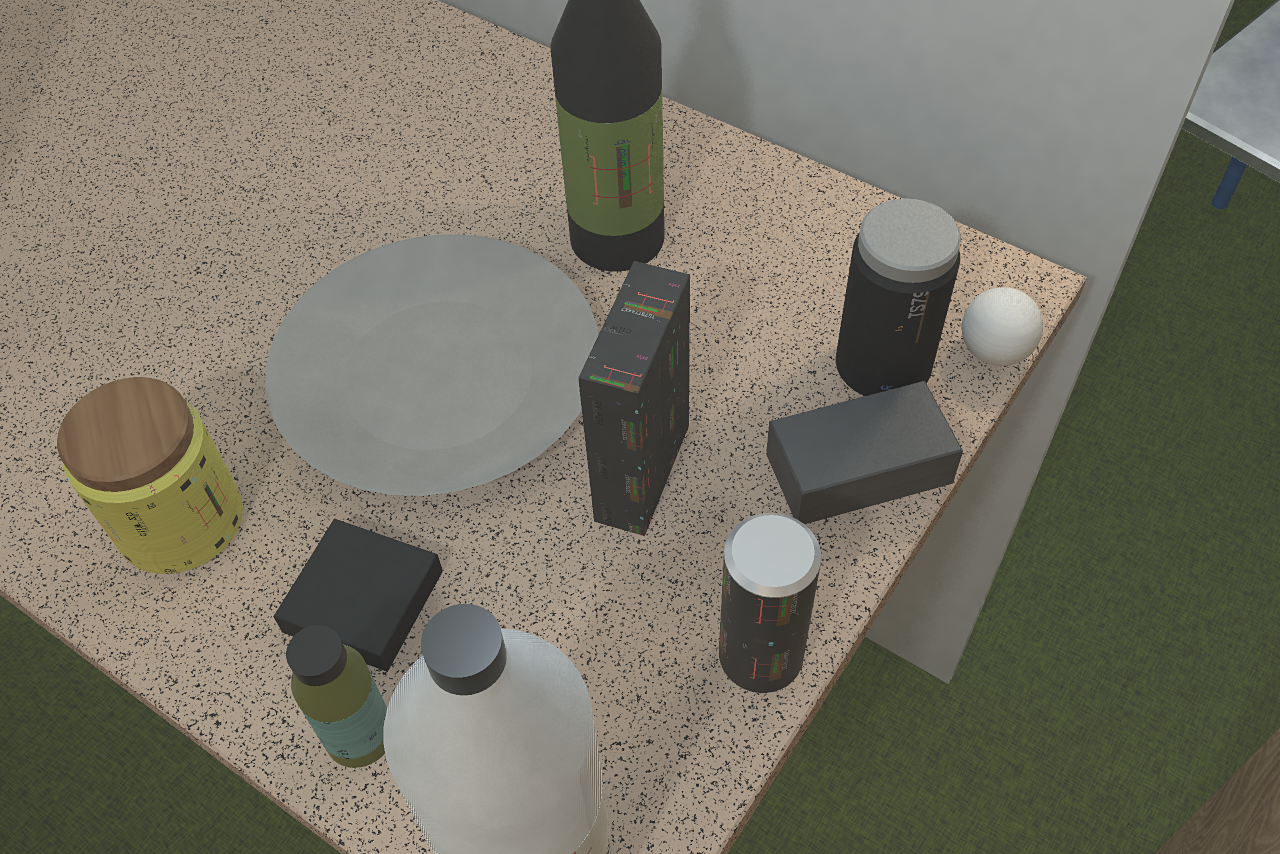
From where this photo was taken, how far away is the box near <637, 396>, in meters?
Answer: 0.721 m
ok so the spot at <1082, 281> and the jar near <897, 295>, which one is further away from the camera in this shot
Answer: The spot at <1082, 281>
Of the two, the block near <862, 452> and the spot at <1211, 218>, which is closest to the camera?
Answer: The block near <862, 452>
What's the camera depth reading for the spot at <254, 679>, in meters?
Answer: 0.796 m
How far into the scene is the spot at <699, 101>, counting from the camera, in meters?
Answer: 1.221 m
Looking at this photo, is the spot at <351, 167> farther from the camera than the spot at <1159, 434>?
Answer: Nope
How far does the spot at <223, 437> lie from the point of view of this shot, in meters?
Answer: 0.906 m
